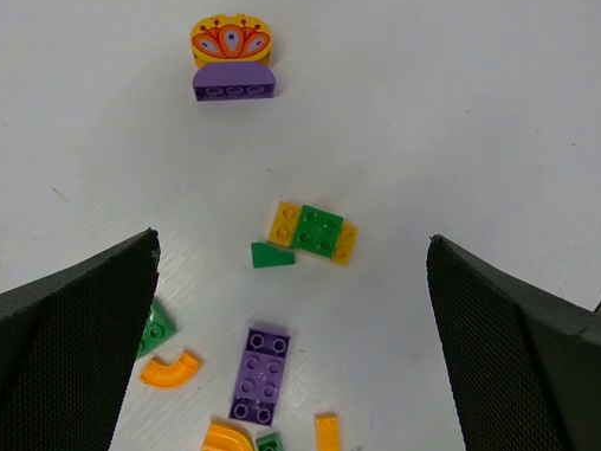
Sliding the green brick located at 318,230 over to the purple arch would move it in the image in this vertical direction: up.
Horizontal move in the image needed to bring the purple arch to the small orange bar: right.
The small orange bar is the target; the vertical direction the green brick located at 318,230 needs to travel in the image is down.
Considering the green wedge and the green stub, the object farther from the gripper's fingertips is the green stub.
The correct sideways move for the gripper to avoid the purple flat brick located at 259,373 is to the right.
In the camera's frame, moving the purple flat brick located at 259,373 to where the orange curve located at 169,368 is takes 2.6 inches left, 0.1 inches up and 0.1 inches forward.
